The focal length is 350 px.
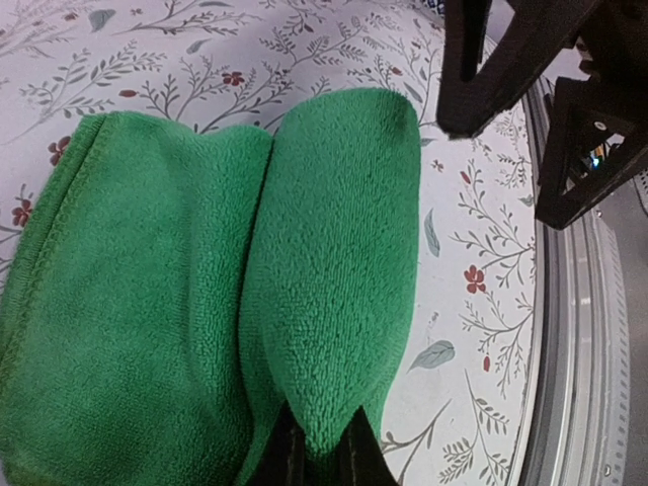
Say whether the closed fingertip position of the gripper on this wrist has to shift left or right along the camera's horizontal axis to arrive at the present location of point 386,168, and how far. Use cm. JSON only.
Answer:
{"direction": "right", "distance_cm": 2.0}

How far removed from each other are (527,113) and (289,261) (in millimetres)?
399

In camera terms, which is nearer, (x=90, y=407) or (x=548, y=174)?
(x=90, y=407)

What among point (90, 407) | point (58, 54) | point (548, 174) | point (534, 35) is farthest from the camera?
point (58, 54)

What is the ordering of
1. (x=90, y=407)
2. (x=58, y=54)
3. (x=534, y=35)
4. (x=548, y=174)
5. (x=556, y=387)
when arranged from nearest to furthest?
(x=534, y=35)
(x=90, y=407)
(x=548, y=174)
(x=58, y=54)
(x=556, y=387)

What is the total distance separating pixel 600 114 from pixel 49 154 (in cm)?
24.8

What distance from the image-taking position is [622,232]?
1.103 ft

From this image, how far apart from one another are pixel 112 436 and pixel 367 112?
138mm

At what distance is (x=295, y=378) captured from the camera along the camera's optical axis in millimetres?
77

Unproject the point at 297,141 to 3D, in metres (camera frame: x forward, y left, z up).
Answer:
(0.114, 0.008, 0.033)

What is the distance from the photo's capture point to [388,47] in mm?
278

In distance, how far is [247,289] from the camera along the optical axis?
0.10 m

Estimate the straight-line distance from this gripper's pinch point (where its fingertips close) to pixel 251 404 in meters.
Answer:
0.02

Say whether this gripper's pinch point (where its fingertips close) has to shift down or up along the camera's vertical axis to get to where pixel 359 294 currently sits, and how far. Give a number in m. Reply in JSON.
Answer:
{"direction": "up", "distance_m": 0.037}

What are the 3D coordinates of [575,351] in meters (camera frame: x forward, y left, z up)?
(0.199, -0.189, -0.084)

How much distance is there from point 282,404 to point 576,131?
0.535ft

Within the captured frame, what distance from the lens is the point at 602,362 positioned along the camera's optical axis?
0.21 m

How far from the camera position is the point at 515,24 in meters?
0.07

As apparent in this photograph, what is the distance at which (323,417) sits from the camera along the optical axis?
0.237 ft

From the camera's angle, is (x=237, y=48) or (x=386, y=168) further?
(x=237, y=48)

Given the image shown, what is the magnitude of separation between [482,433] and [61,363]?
187 mm

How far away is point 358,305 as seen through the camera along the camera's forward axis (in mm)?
87

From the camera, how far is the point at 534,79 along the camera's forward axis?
0.07 m

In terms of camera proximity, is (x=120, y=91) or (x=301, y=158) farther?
(x=120, y=91)

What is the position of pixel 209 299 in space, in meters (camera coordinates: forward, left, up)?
(0.107, 0.036, -0.020)

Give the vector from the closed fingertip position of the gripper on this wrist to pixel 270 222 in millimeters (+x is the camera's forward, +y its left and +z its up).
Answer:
(9, 15, 57)

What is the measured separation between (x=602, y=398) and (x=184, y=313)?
0.30m
